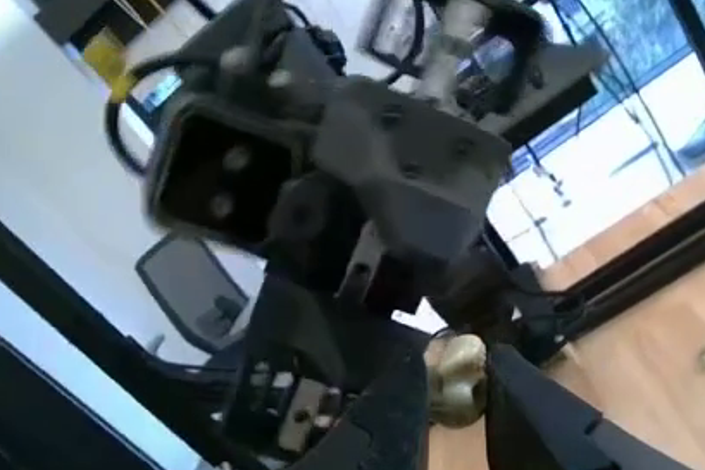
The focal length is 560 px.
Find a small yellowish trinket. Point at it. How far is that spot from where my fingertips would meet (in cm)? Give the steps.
Where the fingertips would meet: pixel (465, 369), depth: about 10.9 cm
Small yellowish trinket: pixel (455, 367), depth: about 10.2 cm
Ahead = object depth - fingertip depth = 10.2 - 10.9 = -0.7 cm
Right of the fingertips: about -0.2 cm
Down from the fingertips: about -0.2 cm
Straight-line distance = sqrt(ahead^2 + right^2 + down^2) = sqrt((-0.7)^2 + (-0.2)^2 + (-0.2)^2) = 0.8 cm
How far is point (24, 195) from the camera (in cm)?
311.9
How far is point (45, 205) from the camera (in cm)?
316.5
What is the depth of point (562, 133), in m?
3.349
